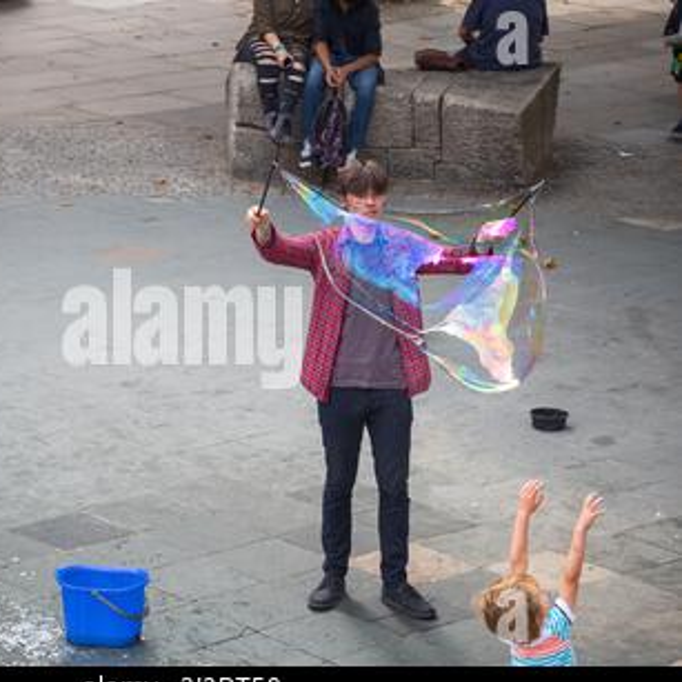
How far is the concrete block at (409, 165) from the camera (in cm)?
1378.1
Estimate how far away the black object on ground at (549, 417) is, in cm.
948.4
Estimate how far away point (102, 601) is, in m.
7.184
